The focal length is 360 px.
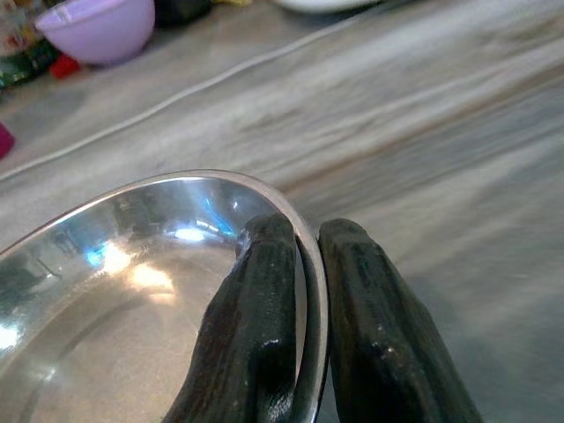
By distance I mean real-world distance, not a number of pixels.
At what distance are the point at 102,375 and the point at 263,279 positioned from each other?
0.105 m

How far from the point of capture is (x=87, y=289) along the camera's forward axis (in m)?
0.164

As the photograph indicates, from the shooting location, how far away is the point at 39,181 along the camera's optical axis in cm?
27.6

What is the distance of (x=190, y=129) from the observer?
265mm

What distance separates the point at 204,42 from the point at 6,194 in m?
0.247

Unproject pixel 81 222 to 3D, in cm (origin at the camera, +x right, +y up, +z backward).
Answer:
(-9.4, -0.7, -16.5)

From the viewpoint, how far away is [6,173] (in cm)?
30.1

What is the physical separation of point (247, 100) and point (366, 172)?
0.130m

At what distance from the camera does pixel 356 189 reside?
0.174m

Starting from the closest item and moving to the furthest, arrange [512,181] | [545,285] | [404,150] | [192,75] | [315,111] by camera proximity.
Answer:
[545,285]
[512,181]
[404,150]
[315,111]
[192,75]

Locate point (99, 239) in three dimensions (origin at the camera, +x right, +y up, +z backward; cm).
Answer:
(-8.7, -1.5, -16.8)

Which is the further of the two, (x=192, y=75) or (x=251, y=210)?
(x=192, y=75)

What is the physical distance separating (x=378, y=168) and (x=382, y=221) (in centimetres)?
3.6

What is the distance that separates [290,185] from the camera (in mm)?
189

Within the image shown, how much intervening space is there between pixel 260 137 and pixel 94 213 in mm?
109

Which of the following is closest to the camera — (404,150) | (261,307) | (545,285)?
(261,307)

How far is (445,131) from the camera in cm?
18.6

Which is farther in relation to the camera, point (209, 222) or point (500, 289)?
point (209, 222)

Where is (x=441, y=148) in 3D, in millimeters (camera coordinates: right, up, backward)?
(78, 30, -178)

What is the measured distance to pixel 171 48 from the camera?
1.366 ft

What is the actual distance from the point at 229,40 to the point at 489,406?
1.263 feet

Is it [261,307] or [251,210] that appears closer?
[261,307]

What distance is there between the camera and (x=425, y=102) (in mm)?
208
